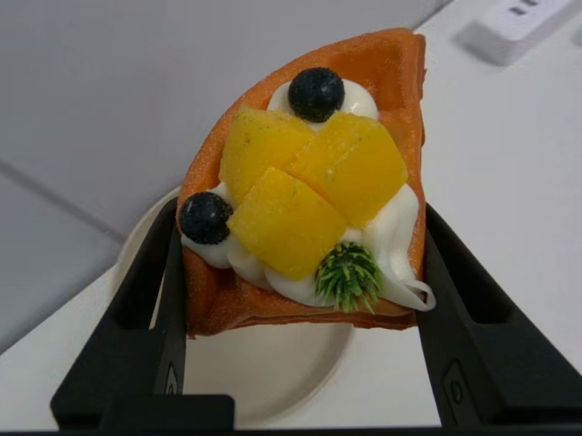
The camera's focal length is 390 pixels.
[request] Measure the surface at [226, 72] to the surface at [28, 384], straight line. Use centimeters.
[reply] 33.3 centimetres.
[request] Measure the surface at [527, 126] to the surface at [89, 211], straight line. Use centimeters.
[reply] 39.0 centimetres.
[request] Measure the surface at [94, 68] to the surface at [510, 89], straight line. Use centimeters.
[reply] 35.6 centimetres.
[request] Please report the distance between the lens and the surface at [226, 72]. Use centimeters.
[reply] 32.2 centimetres.
[request] is the surface at [527, 126] further away than 80 centimetres from cam
[reply] Nope.
